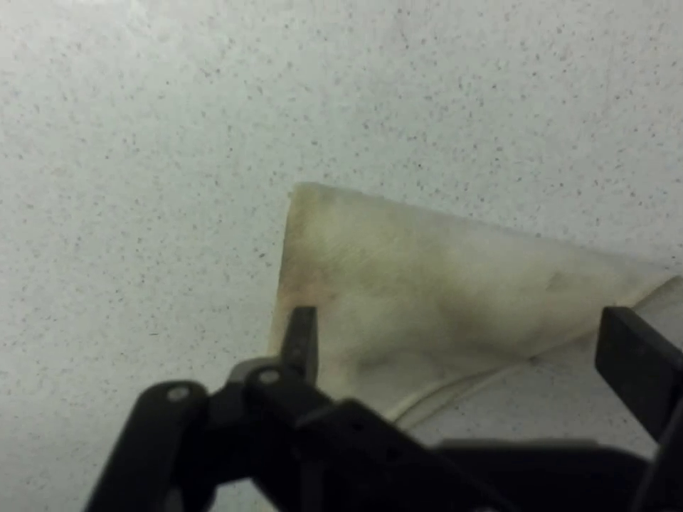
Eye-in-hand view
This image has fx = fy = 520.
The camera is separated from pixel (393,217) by 26 centimetres.
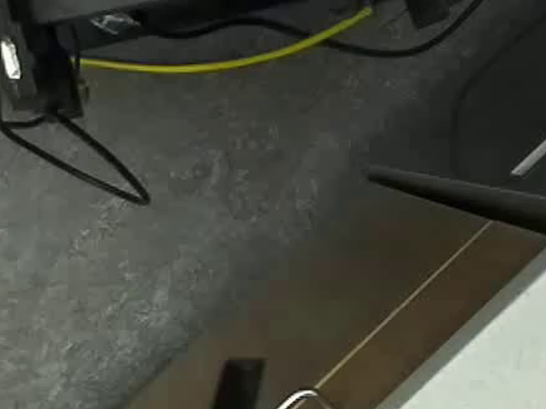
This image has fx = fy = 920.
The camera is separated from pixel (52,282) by 139 centimetres.
